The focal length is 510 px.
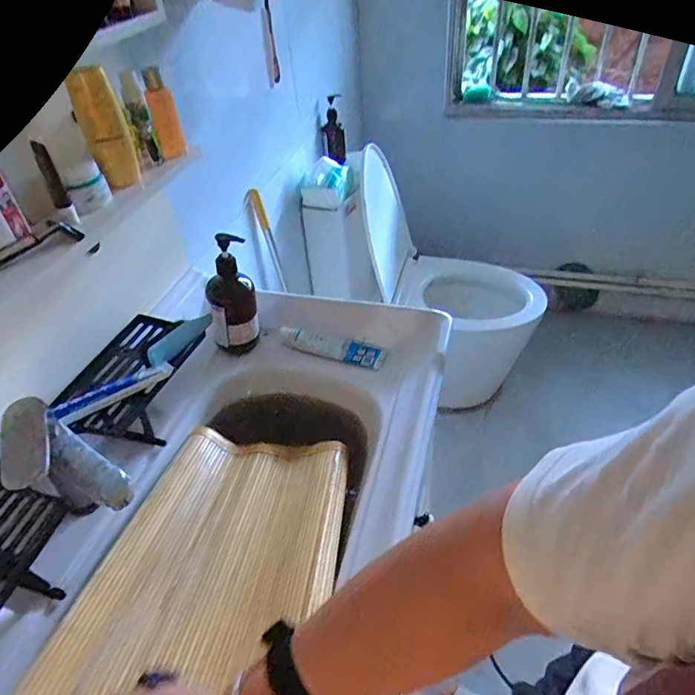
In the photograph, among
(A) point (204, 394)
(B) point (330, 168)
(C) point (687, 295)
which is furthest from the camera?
(C) point (687, 295)

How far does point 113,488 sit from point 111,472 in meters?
0.016

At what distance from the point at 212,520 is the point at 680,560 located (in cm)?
54.3

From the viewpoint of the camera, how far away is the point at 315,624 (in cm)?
33.4

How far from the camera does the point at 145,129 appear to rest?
27.06 inches

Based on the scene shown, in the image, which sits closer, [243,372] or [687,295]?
[243,372]

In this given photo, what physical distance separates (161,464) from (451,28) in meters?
2.106

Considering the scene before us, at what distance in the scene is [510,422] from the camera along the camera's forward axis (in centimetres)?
180.3

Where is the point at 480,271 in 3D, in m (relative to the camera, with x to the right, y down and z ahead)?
(0.459, -0.262, 1.756)

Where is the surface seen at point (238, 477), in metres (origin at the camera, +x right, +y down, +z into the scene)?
(-0.145, 0.173, 0.680)

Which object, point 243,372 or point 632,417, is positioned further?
point 632,417

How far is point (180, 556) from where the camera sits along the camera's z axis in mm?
583

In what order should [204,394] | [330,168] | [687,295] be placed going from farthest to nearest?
1. [687,295]
2. [330,168]
3. [204,394]

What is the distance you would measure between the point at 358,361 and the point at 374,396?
0.235 ft

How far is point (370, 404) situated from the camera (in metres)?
0.741

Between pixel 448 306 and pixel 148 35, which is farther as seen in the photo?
pixel 448 306

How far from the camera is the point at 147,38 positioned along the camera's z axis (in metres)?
0.623

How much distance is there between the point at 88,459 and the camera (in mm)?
527

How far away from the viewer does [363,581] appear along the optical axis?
338 mm

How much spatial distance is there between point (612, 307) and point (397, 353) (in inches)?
65.50

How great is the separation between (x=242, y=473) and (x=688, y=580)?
575mm

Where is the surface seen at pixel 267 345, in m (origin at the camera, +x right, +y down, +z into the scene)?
(-0.130, -0.003, 0.827)

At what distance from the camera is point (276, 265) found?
124.3 centimetres
